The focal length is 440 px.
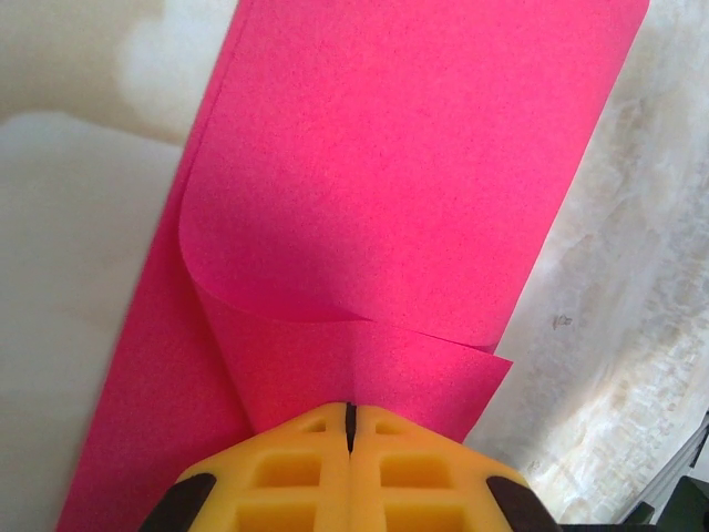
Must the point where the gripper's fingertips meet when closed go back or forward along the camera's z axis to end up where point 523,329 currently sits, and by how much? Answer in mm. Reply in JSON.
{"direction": "forward", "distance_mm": 42}

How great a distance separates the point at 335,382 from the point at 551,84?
3.33 inches

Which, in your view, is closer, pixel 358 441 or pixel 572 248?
pixel 358 441

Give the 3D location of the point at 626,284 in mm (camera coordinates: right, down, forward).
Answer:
(118, 6, 182)

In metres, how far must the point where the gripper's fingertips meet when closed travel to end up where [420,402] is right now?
0.025

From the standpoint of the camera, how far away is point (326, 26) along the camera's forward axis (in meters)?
0.064

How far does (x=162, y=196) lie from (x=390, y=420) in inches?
2.22

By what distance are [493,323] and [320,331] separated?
6.1 cm

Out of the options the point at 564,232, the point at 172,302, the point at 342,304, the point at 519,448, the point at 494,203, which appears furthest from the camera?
the point at 519,448

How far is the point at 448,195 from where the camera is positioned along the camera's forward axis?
3.64 inches

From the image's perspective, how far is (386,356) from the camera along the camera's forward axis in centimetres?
9.6

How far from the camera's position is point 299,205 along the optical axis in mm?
71

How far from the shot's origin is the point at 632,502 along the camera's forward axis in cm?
36.3

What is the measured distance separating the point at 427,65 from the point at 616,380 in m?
0.208

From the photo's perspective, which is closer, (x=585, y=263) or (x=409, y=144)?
(x=409, y=144)

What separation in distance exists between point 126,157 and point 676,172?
205mm

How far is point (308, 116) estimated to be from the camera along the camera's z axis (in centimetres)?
6.6

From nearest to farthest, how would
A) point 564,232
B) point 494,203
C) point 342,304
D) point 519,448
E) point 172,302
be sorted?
1. point 172,302
2. point 342,304
3. point 494,203
4. point 564,232
5. point 519,448

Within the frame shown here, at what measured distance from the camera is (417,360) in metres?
0.104

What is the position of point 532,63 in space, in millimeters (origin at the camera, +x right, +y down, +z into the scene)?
(41, -45, 95)

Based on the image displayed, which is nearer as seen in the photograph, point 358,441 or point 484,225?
point 358,441

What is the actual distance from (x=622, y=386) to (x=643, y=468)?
0.577ft

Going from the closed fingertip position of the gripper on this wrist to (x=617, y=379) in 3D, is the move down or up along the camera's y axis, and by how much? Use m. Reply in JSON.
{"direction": "down", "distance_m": 0.021}

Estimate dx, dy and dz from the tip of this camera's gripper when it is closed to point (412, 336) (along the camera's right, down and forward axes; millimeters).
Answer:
(14, -19, 6)

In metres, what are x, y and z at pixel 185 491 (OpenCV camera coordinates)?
(-0.022, 0.031, 0.060)

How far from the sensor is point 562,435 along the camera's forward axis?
0.632ft

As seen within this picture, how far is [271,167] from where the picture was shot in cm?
6.5
